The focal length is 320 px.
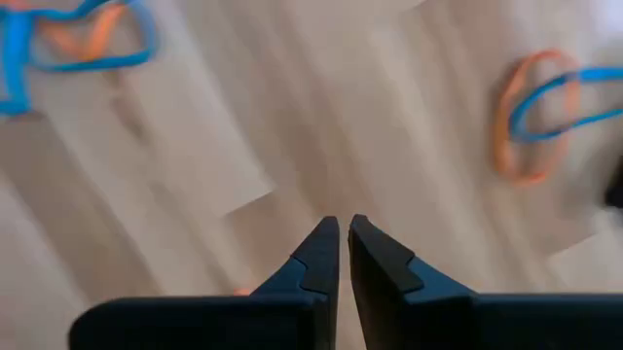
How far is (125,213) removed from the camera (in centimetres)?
18.1

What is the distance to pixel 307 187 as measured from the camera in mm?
182

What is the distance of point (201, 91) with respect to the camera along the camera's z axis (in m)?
0.174

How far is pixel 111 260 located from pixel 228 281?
0.227 feet

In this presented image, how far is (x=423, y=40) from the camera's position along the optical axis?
0.569ft

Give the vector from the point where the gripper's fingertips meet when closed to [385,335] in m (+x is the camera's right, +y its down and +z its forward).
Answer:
(0.004, 0.016, -0.042)

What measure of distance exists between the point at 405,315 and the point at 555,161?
0.582ft

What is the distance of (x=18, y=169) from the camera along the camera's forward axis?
176mm

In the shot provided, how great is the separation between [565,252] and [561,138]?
70mm

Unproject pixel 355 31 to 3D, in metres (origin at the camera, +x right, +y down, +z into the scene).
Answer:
(0.021, -0.078, 0.172)

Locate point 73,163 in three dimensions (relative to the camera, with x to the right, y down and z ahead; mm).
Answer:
(-138, -6, 176)

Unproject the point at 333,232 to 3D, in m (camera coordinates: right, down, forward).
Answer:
(0.004, 0.016, 0.088)

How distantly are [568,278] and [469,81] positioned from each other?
138mm

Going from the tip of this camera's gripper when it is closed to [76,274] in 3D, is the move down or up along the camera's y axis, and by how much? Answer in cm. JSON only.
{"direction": "down", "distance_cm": 4.1}

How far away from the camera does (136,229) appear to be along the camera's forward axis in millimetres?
182

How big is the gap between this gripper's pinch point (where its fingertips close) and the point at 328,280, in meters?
0.047

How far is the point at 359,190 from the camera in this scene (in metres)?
0.183

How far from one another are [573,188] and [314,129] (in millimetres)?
158

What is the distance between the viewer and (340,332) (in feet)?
0.637

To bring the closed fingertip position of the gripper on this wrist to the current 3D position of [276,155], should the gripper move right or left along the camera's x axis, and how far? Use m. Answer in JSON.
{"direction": "left", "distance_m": 0.034}

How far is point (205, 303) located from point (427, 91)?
0.172 meters

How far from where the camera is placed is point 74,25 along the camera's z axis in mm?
165
